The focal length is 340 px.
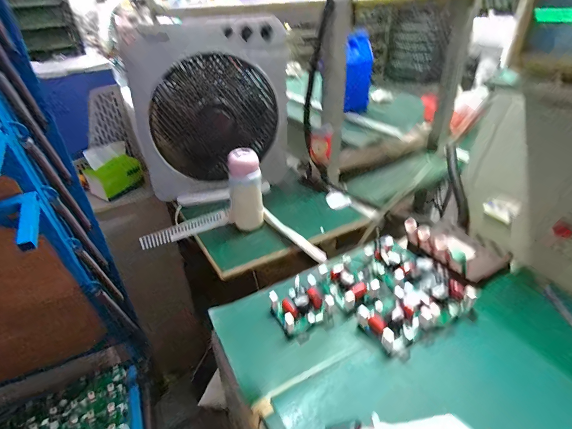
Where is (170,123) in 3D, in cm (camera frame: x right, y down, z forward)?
(-30.4, -23.7, 86.1)

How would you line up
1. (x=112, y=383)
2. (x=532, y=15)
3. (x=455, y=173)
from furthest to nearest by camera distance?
(x=112, y=383)
(x=455, y=173)
(x=532, y=15)

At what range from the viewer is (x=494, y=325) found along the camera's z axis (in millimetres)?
545

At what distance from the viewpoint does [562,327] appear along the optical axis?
0.535 m

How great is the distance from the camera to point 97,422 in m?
0.800

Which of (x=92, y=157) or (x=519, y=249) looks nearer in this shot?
(x=519, y=249)

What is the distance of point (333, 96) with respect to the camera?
892 millimetres

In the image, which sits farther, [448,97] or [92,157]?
[448,97]

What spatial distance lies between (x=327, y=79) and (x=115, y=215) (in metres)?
0.705

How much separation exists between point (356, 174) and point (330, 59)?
1.221 ft

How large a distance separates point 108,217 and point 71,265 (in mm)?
269

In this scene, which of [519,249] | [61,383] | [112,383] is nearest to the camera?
[519,249]

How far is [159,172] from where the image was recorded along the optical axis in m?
0.952

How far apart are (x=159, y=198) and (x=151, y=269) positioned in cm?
27.6

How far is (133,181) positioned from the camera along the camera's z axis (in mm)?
961

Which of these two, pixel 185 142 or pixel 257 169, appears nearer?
pixel 257 169

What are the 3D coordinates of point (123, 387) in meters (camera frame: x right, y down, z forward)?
(-0.464, 0.491, 0.928)

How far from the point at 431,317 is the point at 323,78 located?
618 millimetres

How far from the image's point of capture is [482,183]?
69.5cm

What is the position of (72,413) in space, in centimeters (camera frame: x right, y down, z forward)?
(-54.2, 50.5, 81.8)

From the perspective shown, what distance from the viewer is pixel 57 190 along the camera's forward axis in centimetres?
65.9

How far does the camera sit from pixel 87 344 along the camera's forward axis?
889mm

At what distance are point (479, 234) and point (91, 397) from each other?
1007 millimetres
